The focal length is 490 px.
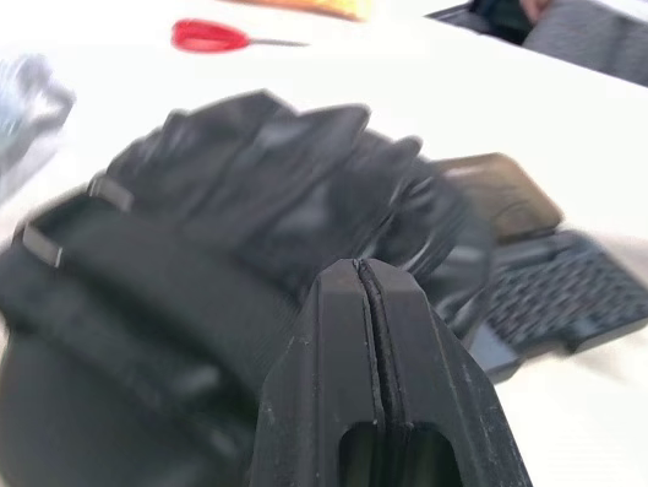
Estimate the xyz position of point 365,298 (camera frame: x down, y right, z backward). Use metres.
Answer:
(0.008, 0.006, -0.070)

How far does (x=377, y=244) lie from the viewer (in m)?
0.147

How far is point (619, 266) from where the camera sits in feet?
1.053

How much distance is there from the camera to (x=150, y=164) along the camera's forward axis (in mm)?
157

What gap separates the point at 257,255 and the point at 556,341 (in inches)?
8.27

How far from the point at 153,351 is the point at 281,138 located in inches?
3.59

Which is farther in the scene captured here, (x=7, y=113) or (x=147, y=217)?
(x=7, y=113)

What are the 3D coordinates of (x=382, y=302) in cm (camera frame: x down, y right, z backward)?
(0.8, 0.8, -6.9)

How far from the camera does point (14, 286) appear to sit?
0.389ft

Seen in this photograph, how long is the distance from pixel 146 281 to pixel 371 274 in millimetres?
65

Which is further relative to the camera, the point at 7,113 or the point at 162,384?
the point at 7,113

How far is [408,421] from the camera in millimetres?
53

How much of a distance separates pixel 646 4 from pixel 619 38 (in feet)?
0.178

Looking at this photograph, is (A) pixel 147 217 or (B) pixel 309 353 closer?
(B) pixel 309 353

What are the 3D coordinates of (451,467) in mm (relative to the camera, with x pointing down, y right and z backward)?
(23, 13, -51)

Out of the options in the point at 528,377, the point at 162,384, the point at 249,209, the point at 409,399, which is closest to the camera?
the point at 409,399

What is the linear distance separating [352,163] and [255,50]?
41.9cm

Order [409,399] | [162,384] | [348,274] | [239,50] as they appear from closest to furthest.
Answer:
[409,399]
[348,274]
[162,384]
[239,50]

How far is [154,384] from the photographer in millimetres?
106

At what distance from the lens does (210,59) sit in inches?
19.65

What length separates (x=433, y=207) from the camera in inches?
6.53

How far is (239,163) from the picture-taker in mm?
160

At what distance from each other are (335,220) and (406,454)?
98mm
